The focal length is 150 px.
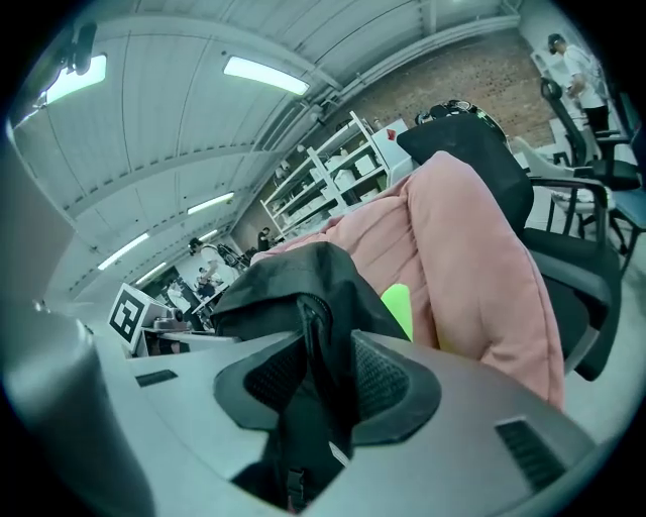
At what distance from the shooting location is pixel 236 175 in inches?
130.09

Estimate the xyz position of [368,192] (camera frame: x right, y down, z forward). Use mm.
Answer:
(788, -1203, 2568)

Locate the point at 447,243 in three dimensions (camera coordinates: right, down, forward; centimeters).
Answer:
(19.2, -2.4, 20.2)

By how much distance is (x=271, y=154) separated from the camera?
10.965 ft

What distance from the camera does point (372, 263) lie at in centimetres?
30.9

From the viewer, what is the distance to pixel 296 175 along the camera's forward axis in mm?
2997

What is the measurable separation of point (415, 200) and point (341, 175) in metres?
2.602

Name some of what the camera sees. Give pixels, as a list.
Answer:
- backpack [294, 287]

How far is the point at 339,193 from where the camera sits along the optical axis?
2693mm

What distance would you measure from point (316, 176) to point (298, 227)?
1301 millimetres

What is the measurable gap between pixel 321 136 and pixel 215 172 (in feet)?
7.881

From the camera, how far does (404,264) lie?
29.0 centimetres

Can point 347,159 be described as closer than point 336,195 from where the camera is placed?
Yes

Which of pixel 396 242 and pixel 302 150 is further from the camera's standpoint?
pixel 302 150

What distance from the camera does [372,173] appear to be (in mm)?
2245

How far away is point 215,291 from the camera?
2.105 m

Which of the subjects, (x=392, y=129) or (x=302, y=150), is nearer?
(x=392, y=129)

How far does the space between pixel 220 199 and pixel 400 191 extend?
413.3 centimetres
